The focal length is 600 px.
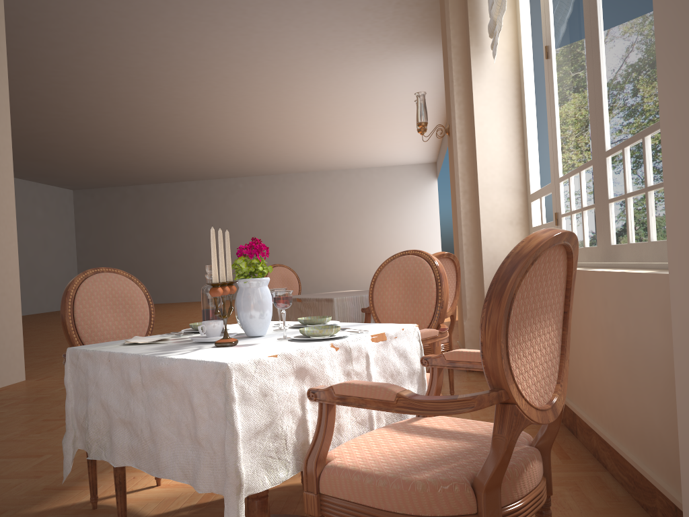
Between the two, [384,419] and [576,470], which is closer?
[384,419]

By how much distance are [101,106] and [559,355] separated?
10.9m

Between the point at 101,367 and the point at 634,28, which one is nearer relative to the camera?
the point at 101,367

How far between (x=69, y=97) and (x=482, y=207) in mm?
8382

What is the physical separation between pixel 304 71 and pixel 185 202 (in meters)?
11.4

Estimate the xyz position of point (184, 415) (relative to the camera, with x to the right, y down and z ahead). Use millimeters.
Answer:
(-384, 358, 1432)

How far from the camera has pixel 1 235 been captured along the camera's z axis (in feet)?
17.4

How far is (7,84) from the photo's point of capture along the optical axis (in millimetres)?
5493

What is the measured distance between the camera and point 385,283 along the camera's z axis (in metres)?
2.60

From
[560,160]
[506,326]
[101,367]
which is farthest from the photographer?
[560,160]

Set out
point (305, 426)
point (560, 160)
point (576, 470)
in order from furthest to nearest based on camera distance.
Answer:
point (560, 160), point (576, 470), point (305, 426)

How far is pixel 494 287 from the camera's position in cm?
115

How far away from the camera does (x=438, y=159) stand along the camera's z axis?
17.7m

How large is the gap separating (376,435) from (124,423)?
2.23ft

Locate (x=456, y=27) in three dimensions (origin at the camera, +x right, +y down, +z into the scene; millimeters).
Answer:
(872, -1855, 4642)

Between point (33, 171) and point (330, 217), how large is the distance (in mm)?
8678

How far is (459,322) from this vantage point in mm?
5111

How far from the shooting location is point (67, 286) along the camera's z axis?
7.72 feet

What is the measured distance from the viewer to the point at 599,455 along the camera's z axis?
2.47 metres

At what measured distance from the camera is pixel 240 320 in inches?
70.3

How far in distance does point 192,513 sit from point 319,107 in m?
10.3

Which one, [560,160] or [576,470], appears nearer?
[576,470]

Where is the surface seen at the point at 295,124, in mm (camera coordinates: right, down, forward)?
(-1057, -3050, 12923)
